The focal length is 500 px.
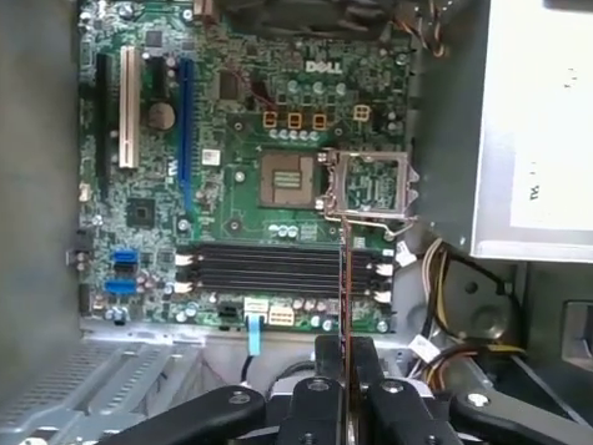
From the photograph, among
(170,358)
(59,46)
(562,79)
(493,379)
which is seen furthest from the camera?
(170,358)

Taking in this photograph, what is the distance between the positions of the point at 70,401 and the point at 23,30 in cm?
22.7

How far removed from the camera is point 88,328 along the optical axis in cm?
40.0

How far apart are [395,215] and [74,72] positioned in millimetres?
255

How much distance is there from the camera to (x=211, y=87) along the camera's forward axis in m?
0.37

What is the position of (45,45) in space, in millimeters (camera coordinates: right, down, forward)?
(-165, -117, 325)

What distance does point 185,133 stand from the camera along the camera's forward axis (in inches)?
14.24

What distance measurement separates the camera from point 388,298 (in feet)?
1.20

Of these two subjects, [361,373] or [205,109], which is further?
[205,109]

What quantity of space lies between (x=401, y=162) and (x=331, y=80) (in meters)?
0.08

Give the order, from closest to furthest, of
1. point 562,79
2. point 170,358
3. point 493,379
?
point 562,79, point 493,379, point 170,358

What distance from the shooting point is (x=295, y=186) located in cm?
37.3

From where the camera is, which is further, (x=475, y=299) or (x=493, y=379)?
(x=475, y=299)

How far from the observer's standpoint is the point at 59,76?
34.4cm

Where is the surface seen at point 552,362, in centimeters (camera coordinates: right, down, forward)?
(17.2, 9.4, 32.5)

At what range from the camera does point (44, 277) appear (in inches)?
13.34

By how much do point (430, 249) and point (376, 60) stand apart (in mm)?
147

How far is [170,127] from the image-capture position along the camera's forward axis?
369mm

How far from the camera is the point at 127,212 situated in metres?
0.38

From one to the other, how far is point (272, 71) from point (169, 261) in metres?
0.16

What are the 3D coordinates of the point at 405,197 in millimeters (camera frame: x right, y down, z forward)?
(77, -18, 346)

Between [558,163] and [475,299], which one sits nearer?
[558,163]

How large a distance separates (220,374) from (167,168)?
0.17m
